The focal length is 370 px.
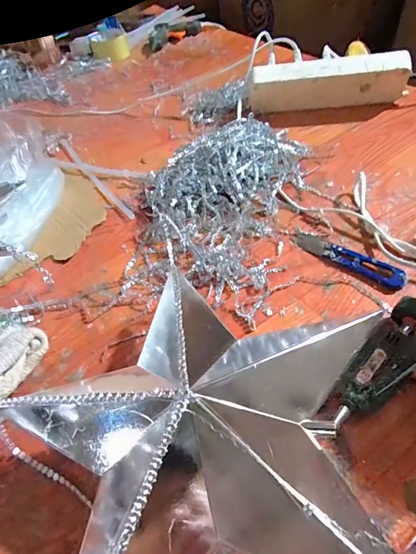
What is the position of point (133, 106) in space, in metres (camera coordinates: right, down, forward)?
(-0.141, -0.321, 0.703)

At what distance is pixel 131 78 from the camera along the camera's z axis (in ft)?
2.613

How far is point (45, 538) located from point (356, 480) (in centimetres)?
21.2

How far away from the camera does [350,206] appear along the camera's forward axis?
43.1 cm

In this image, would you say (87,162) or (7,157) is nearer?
(7,157)

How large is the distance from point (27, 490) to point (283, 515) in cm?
20.2

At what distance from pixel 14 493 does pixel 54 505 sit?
34 millimetres

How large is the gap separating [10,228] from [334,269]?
0.361m

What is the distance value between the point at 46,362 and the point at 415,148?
524 mm

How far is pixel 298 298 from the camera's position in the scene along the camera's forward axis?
35.5 centimetres

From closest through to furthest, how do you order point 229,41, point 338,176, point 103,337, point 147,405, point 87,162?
point 147,405, point 103,337, point 338,176, point 87,162, point 229,41

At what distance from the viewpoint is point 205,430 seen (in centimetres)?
18.9

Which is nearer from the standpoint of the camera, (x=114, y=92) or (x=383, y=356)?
(x=383, y=356)

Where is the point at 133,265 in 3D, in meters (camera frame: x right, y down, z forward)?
(-0.082, -0.013, 0.414)

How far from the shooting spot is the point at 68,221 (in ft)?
1.576

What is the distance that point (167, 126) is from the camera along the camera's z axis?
62.1 cm

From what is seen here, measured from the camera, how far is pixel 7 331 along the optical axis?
348 mm

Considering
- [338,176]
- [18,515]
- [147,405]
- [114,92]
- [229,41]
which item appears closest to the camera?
[147,405]

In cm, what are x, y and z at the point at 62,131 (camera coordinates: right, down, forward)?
(-25.5, -25.4, 65.5)

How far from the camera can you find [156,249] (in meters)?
0.427

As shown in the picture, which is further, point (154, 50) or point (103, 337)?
point (154, 50)

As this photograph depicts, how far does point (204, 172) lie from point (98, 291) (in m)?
0.191

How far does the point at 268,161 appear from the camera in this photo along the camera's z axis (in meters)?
0.473
